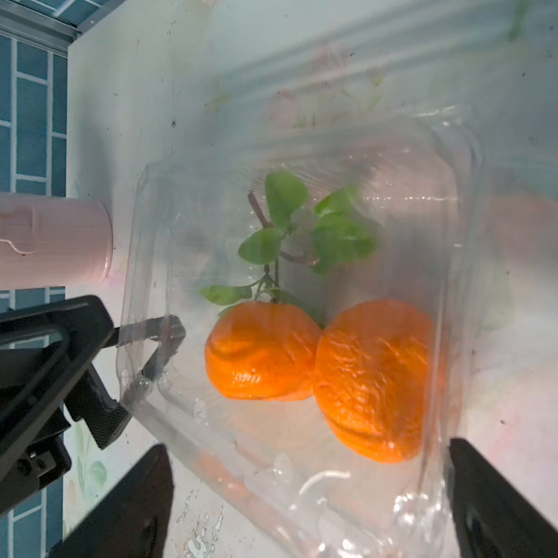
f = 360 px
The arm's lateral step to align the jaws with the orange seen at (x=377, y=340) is 3.0 cm right.
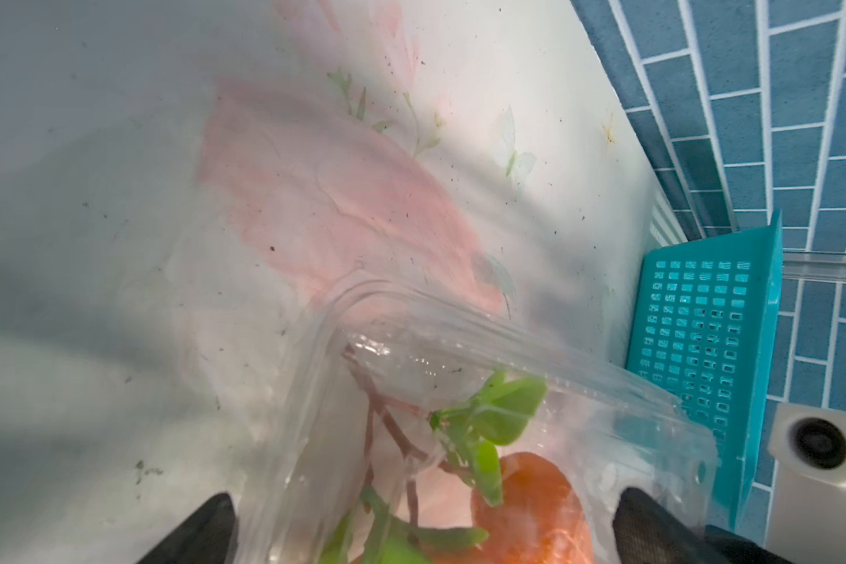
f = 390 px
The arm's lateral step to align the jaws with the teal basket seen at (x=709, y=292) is 26.4 cm right.
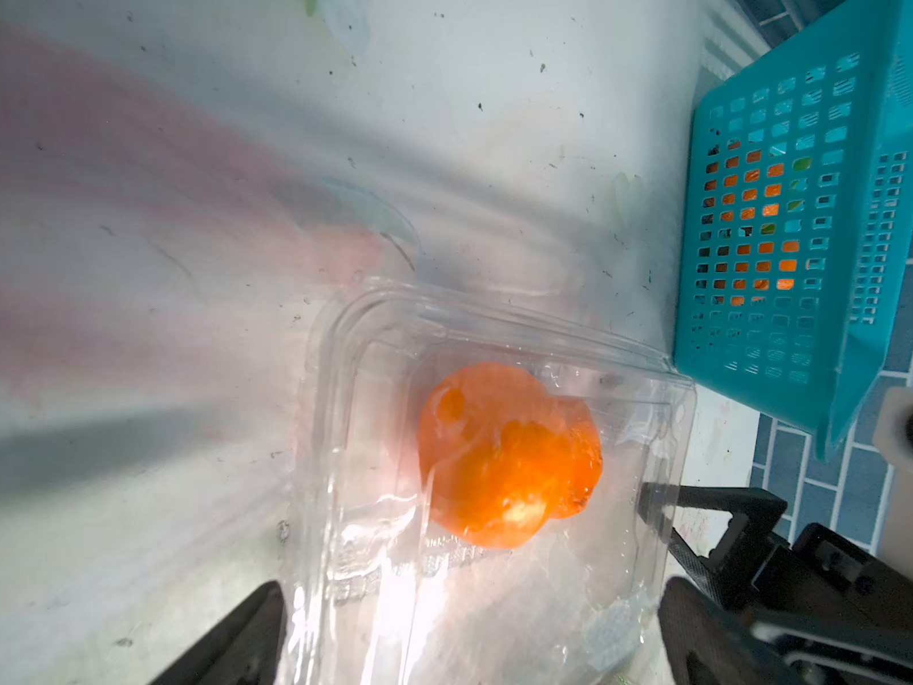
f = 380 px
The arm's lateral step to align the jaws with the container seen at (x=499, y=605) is 1.4 cm right.
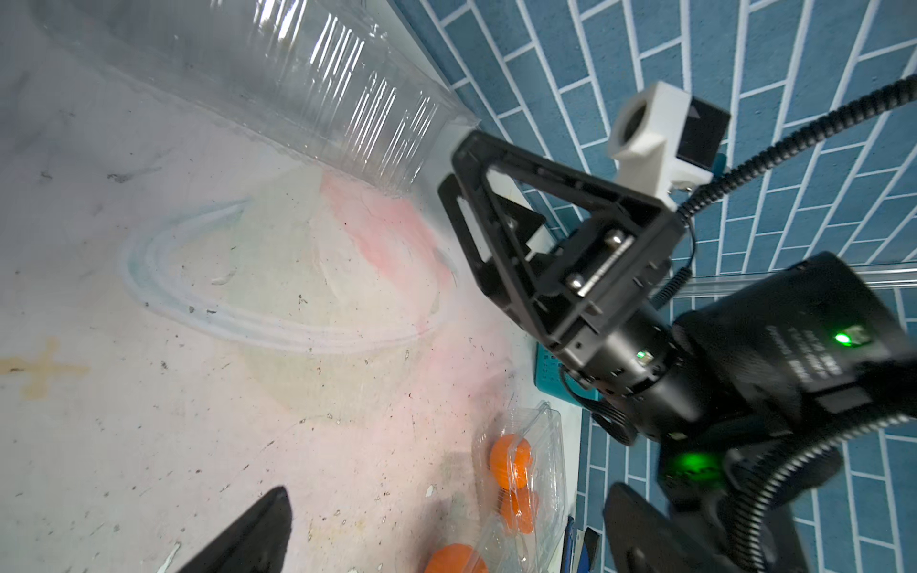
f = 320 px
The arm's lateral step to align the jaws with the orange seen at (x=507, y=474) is 7.3 cm right.
